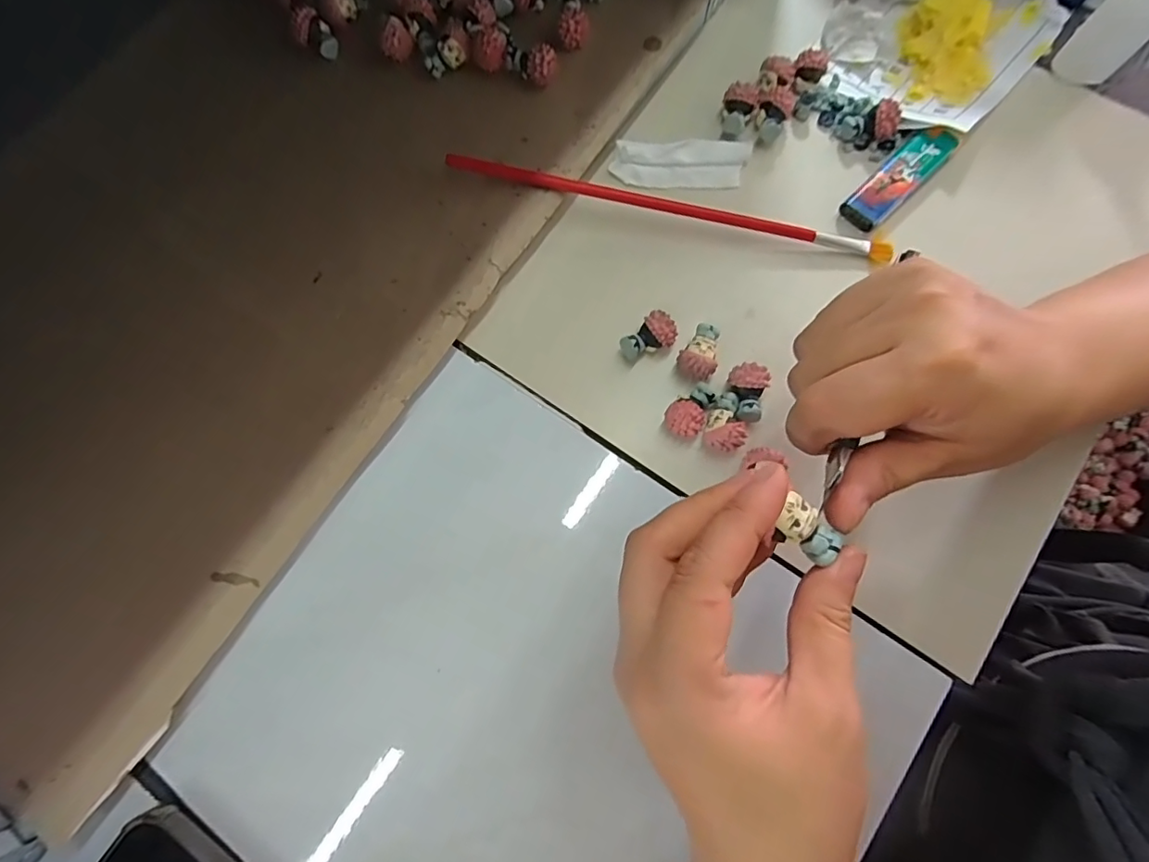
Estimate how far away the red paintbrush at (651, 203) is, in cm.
29.5
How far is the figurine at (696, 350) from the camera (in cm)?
27.8
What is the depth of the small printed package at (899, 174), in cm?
29.9
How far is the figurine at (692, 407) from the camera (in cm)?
27.0
